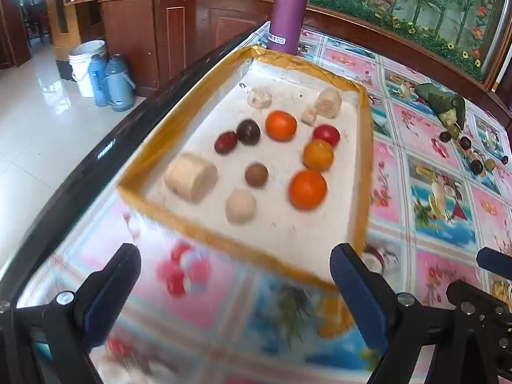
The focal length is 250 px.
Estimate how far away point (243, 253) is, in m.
0.153
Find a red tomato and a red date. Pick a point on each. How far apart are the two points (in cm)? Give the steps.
Red tomato: pixel (326, 135), depth ≈ 25.5 cm
Red date: pixel (224, 142), depth ≈ 24.9 cm
Difference in the image plane ≈ 10.9 cm
Depth difference = 25.5 - 24.9 = 0.6 cm
Total distance = sqrt(difference in the image plane^2 + depth difference^2) = sqrt(10.9^2 + 0.6^2) = 10.9 cm
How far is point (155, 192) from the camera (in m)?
0.218
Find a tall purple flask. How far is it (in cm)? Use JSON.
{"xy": [291, 4], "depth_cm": 36.7}
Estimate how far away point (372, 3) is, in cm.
91.8
